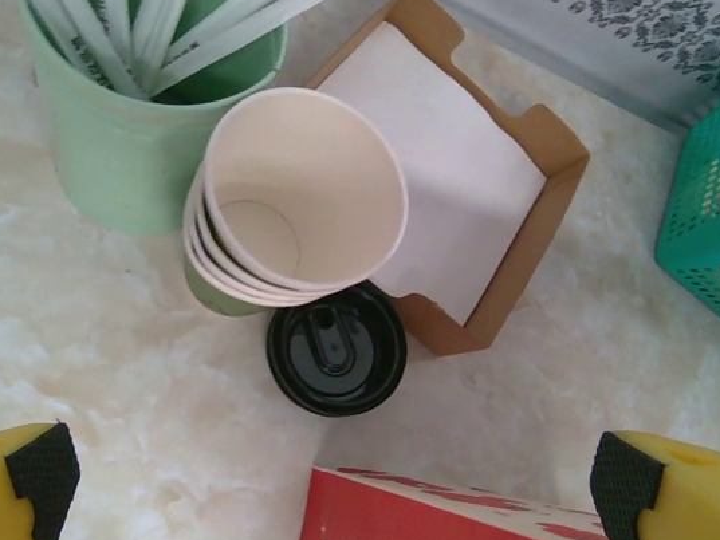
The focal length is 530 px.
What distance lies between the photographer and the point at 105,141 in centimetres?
22.0

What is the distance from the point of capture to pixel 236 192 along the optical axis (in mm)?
291

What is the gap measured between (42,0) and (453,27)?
318 millimetres

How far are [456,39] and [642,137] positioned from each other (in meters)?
0.272

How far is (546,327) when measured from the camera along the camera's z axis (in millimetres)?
456

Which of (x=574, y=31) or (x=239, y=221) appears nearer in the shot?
(x=239, y=221)

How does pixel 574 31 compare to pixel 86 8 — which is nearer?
pixel 86 8

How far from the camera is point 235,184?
0.905 ft

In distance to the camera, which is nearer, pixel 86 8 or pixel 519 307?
pixel 86 8

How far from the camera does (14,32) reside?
0.326 metres

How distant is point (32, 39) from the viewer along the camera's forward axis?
0.187 m

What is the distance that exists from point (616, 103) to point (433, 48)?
269mm

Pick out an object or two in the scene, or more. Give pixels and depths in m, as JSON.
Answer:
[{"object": "counter", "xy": [71, 338], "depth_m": 0.300}, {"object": "loose black lid", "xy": [337, 351], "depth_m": 0.347}, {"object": "napkin box", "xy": [551, 150], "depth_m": 0.459}]

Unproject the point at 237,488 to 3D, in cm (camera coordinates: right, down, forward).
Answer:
(-7.5, 13.4, 32.0)

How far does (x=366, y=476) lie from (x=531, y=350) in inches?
7.98

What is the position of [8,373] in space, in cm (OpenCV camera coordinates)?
(-19.6, 5.8, 28.2)

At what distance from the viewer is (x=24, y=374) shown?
0.936 ft

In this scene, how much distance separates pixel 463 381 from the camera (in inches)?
16.05
